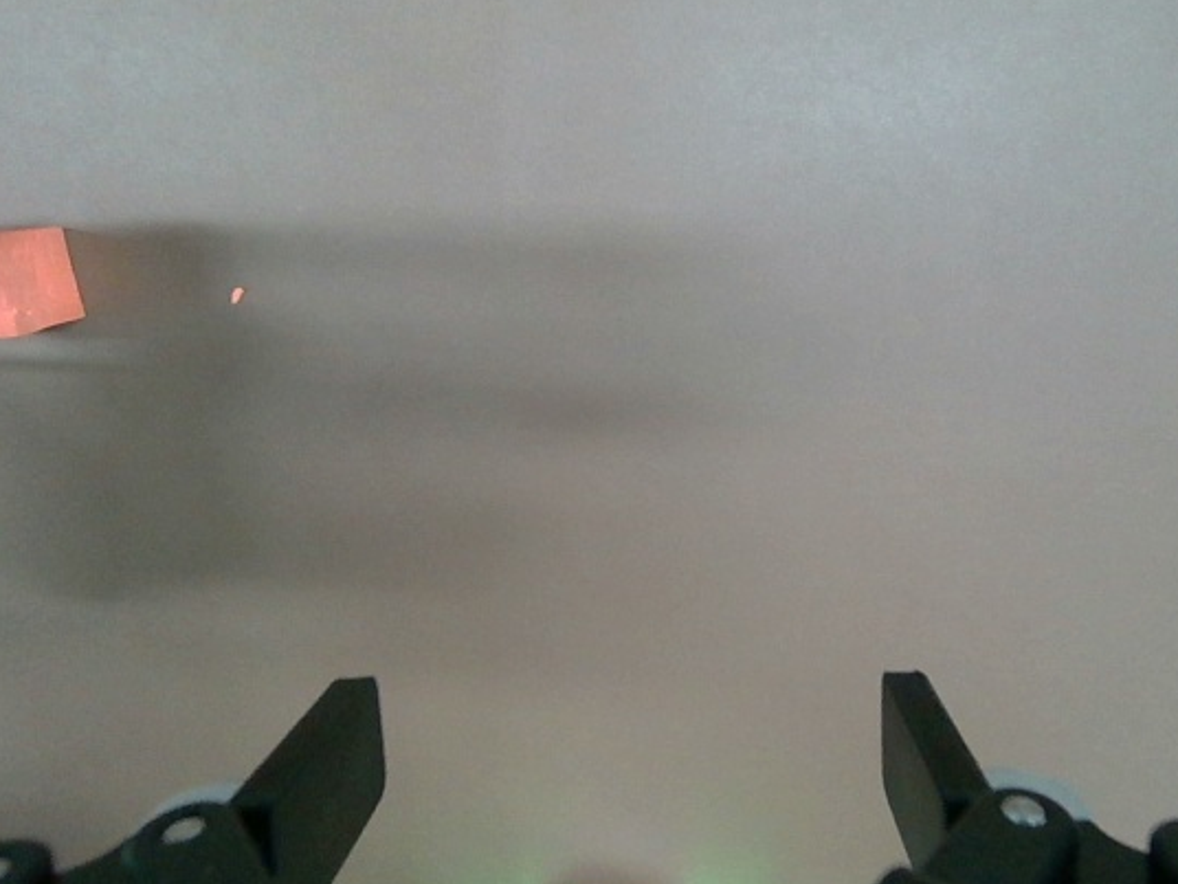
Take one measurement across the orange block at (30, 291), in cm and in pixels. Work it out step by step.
Physical size ≈ 6.5 cm
Opposite edges: (25, 229), (33, 329)
Size in the image = √((33 − 25)² + (329 − 229)²) = 100 px
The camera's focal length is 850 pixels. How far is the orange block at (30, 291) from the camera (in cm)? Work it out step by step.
Depth = focal length × physical size ÷ size in the image = 850 × 6.5 ÷ 100 = 55.2 cm
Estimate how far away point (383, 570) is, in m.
0.625
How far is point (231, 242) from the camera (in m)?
0.570
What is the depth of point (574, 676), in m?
0.640
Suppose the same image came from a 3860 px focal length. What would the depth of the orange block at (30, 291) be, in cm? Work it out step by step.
Depth = focal length × physical size ÷ size in the image = 3860 × 6.5 ÷ 100 = 250.9 cm
